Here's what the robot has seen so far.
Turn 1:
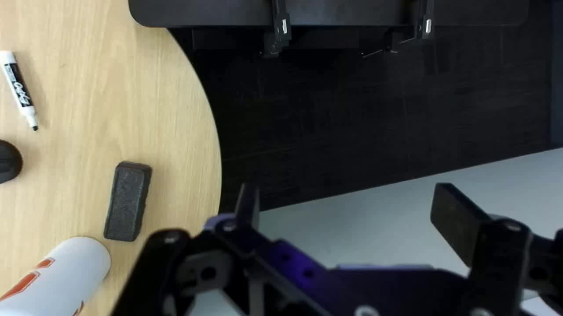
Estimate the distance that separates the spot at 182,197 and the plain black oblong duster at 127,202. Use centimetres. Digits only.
8.6
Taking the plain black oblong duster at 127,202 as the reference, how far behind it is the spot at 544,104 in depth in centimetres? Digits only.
106.1
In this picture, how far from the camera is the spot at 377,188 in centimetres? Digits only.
143.2
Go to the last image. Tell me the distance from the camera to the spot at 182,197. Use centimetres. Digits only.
56.1
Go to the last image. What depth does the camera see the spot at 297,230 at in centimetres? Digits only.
113.5
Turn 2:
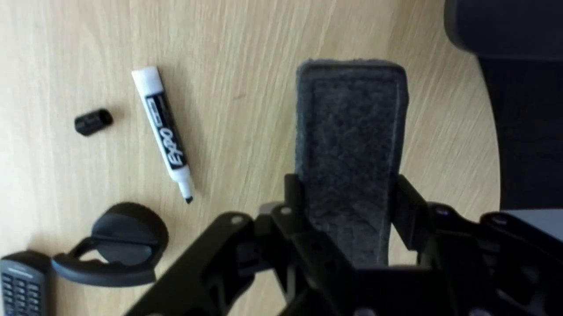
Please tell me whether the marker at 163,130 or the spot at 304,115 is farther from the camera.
marker at 163,130
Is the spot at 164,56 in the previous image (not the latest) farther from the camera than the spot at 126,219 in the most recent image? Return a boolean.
True
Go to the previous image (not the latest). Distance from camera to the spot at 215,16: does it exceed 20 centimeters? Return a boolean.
True
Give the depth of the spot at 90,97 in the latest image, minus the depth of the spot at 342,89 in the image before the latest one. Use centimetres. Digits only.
-111.0
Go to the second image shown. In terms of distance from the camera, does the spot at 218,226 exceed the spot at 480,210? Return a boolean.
False
